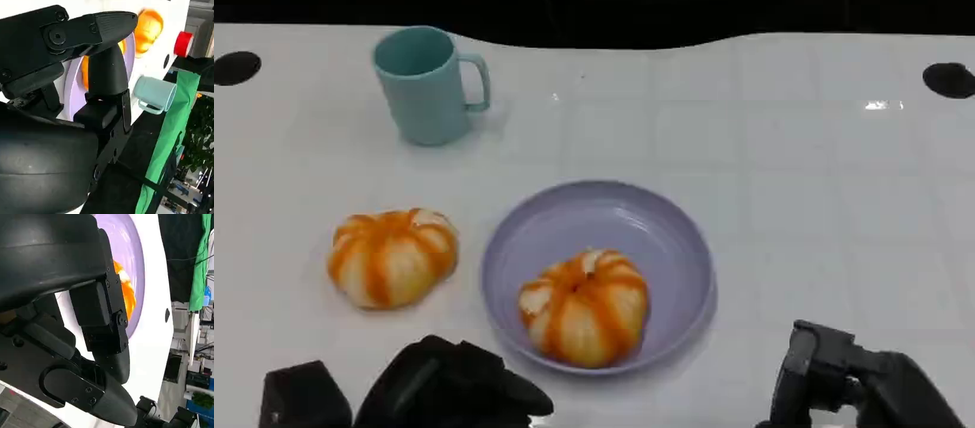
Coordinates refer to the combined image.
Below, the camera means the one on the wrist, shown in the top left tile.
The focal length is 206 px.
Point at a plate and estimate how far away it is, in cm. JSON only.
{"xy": [70, 93], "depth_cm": 26.8}
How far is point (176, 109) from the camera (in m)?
1.075
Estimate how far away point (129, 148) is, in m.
0.924
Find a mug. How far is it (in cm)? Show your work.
Position in the image: (154, 93)
Opposite edges: (133, 90), (172, 101)
Apparent span = sqrt((172 - 133)**2 + (101 - 90)**2) = 41 px
True span ~ 11.6 cm
Distance from the camera = focal length * true span / apparent span = 206 * 11.6 / 41 = 58.3 cm
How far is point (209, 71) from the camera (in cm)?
143.6
